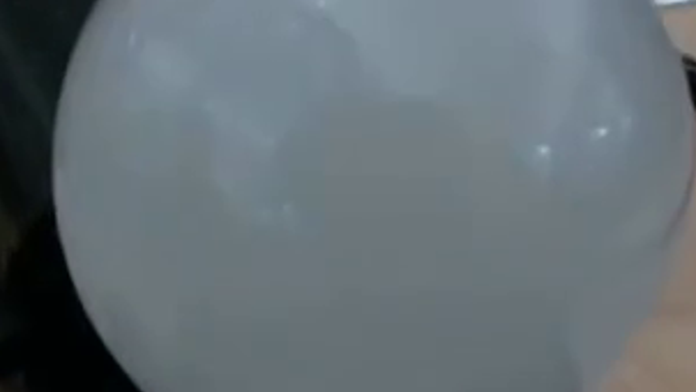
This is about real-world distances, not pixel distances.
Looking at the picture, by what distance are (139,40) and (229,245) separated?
1.9cm

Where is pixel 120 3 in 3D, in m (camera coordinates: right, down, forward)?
(-0.020, -0.017, 0.066)

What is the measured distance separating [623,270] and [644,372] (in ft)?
0.699

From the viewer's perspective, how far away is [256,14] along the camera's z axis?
0.061 metres

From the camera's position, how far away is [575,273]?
0.206ft

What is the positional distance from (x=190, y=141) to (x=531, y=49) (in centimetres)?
2.8

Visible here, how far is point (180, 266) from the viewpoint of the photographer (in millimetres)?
62

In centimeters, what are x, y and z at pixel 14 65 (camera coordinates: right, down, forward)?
(-4.4, -1.7, 9.7)

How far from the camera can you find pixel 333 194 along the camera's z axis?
59 millimetres

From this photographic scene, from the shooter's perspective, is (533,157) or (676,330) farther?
(676,330)

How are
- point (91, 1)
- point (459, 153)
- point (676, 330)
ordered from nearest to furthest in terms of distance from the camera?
point (459, 153) < point (91, 1) < point (676, 330)

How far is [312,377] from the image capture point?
6.3 centimetres

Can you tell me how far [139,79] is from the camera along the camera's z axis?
0.205 ft

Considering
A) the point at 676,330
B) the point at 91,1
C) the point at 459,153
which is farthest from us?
the point at 676,330

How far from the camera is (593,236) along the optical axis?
63 mm

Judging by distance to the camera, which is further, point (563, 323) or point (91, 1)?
point (91, 1)

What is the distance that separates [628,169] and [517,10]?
16 millimetres

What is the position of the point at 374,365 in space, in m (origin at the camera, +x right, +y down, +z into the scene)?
(0.002, 0.014, 0.062)

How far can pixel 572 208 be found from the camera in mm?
62

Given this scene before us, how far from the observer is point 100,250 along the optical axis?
0.065 metres

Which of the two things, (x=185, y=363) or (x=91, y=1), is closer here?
(x=185, y=363)
